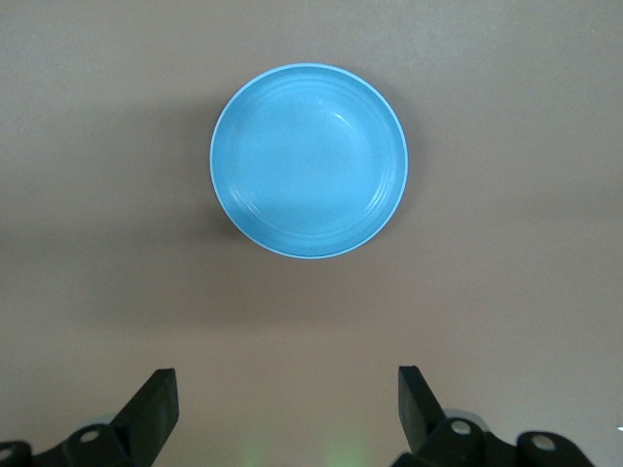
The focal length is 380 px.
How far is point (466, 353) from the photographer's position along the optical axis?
1.573 ft

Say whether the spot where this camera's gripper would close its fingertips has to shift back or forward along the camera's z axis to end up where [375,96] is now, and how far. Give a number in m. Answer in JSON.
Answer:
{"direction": "forward", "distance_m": 0.184}

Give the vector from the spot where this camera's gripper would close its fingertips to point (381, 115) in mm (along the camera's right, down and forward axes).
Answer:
(76, -175, 198)

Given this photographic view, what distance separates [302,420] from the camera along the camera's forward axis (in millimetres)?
544

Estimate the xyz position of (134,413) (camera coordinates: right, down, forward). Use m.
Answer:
(-0.055, 0.055, 0.115)

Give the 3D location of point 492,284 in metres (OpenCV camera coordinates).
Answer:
(0.209, 0.058, 0.439)

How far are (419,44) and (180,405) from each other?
21.77 inches

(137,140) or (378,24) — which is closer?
(378,24)

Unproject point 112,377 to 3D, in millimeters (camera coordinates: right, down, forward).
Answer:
(-287, 203, 532)

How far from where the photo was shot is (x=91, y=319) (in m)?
0.495

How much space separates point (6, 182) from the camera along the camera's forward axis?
0.424 metres

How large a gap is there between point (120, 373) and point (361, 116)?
0.476 metres

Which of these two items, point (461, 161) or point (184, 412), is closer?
point (461, 161)

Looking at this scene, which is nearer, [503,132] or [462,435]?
[462,435]

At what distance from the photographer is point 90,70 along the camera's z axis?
1.219ft

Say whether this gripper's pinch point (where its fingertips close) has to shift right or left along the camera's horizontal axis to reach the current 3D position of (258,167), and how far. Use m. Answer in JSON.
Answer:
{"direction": "left", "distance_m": 0.047}

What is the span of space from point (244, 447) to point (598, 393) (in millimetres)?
501

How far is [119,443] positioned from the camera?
0.332ft

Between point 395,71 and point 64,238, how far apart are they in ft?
1.379

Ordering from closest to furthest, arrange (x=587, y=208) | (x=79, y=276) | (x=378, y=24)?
1. (x=378, y=24)
2. (x=587, y=208)
3. (x=79, y=276)

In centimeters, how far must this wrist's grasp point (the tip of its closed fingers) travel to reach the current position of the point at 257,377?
38.3

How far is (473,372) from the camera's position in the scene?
1.611 feet

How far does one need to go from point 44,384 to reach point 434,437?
639 mm

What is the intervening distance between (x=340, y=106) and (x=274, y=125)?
0.224 ft

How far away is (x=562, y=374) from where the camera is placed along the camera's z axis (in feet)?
1.588

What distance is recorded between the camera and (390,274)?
442 millimetres

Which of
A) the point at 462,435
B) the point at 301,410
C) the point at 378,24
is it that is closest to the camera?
the point at 462,435
